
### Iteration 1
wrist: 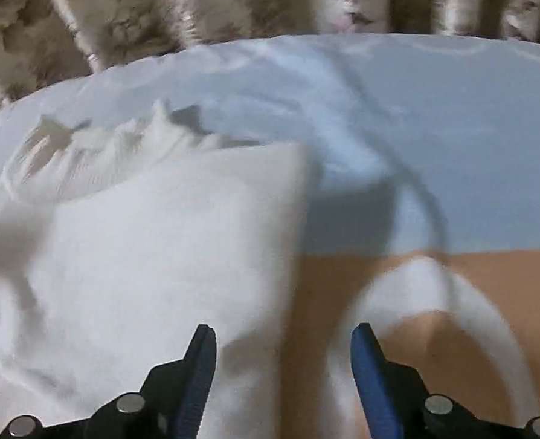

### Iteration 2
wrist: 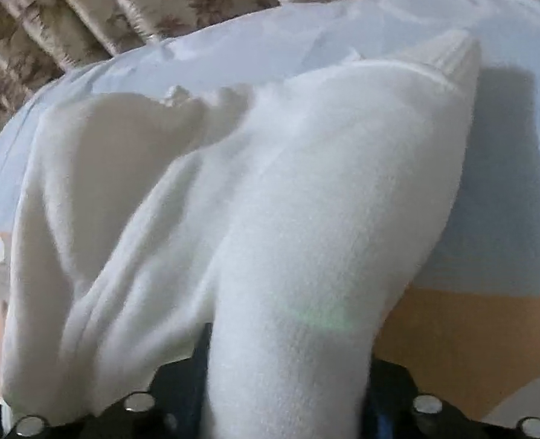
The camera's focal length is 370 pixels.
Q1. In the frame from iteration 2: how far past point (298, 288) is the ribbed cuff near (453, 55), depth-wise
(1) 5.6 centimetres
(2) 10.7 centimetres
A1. 1

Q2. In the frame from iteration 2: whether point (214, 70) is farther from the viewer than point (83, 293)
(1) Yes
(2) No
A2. 1

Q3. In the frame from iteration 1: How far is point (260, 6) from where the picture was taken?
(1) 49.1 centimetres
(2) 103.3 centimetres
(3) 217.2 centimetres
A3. 1

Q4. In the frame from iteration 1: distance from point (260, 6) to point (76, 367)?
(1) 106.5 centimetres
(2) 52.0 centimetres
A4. 2

